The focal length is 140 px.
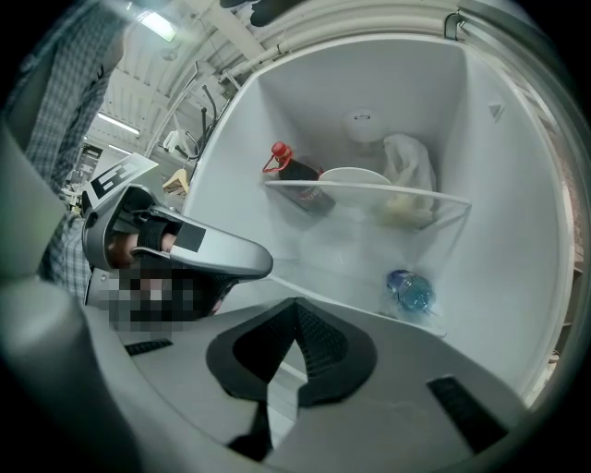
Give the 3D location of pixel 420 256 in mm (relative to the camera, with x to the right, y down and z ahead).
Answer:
(341, 62, 306)

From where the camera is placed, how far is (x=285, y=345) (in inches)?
3.66

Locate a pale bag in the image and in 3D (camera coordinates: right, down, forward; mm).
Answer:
(411, 158), at (266, -173, 245)

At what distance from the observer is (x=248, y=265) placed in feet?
0.326

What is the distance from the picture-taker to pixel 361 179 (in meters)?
0.211

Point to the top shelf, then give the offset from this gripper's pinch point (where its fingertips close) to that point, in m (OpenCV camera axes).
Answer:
(369, 187), offset (0.128, -0.128, 0.102)

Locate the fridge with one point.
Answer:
(517, 186)

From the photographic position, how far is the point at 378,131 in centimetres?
27.6

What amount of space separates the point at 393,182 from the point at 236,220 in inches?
14.83

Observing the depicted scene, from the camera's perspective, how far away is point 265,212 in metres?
0.349

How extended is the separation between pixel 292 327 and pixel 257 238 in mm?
265

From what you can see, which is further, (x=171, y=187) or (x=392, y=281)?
(x=171, y=187)

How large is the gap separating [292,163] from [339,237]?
315mm

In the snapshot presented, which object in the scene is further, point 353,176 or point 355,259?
point 355,259

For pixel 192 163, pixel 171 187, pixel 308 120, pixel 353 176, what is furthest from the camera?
pixel 192 163

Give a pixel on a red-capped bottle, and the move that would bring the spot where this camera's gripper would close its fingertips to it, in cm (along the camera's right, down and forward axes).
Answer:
(295, 171), offset (0.7, -19.2, 19.1)

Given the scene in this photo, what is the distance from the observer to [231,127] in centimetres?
21.6

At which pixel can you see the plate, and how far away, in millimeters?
[355, 175], 208 millimeters

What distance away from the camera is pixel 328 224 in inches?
20.43

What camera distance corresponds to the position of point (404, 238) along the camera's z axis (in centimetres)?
38.6

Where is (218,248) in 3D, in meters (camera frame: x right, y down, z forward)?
(-0.054, 0.010, 0.091)

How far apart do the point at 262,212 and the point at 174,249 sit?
0.907 feet
